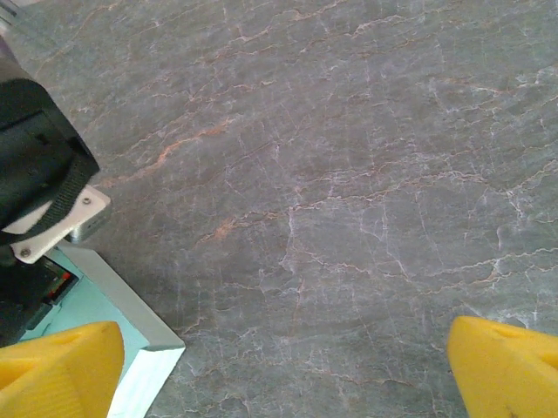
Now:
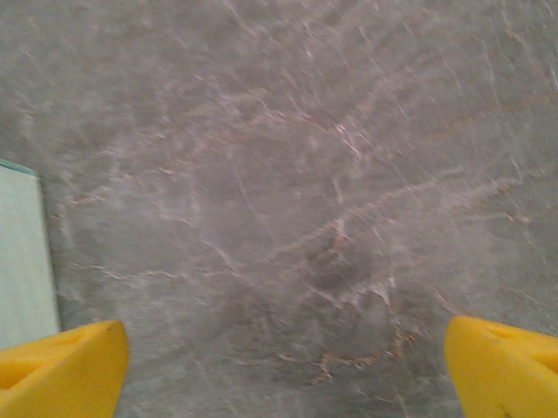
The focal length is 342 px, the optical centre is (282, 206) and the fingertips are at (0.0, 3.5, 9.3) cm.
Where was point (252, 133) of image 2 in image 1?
[436, 184]
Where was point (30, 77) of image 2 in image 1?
[284, 121]
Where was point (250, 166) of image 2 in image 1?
[431, 207]
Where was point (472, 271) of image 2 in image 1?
out of view
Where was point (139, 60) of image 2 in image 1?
[359, 120]
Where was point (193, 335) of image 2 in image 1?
[368, 314]
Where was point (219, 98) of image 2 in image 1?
[414, 155]
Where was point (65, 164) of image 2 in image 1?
[297, 181]
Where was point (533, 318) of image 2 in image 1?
out of view
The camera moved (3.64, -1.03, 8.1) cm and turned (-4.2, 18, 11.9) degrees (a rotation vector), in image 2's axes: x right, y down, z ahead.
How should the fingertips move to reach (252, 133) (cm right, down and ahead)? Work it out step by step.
In image 1: (436, 184)
Lens distortion: small
With the camera's turn undone = (436, 184) rotated by (4.2, -18, -11.9) degrees = (311, 143)
Shift in x = 311 - 252 = 59 px
Pixels from centre = 311 - 282 = 29 px
Depth = (focal length · move right - pixels from centre · move ahead) / shift = (342 · 3.64 - 29 · 8.1) / 59 = (1244.88 - 234.9) / 59 = 1009.98 / 59 = 17.1 cm
Right of the camera = (x - centre x) · depth / focal length = (252 - 282) · 17.1 / 342 = -1.5 cm
Down from the camera = (y - centre y) · depth / focal length = (133 - 206) · 17.1 / 342 = -3.7 cm
Offset = (right, down, depth) - fingertips = (-1.5, -3.7, 17.1) - (0.0, 3.5, 9.3) = (-1.5, -7.2, 7.8) cm
Between the fingers? no
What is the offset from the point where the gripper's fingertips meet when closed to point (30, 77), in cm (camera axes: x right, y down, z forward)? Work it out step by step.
In image 1: (284, 121)
Lens distortion: small
With the camera's turn undone = (284, 121) rotated by (4.2, -18, -11.9) degrees = (150, 101)
Shift in x = 150 - 30 = 120 px
Pixels from centre = 150 - 282 = -132 px
Depth = (focal length · move right - pixels from centre · move ahead) / shift = (342 · 3.64 - (-132) · 8.1) / 120 = (1244.88 - (-1069.2)) / 120 = 2314.08 / 120 = 19.3 cm
Right of the camera ≈ -14.4 cm
Down from the camera ≈ -7.4 cm
Offset = (right, down, depth) - fingertips = (-14.4, -7.4, 19.3) - (0.0, 3.5, 9.3) = (-14.4, -10.9, 10.0) cm
Between the fingers? no
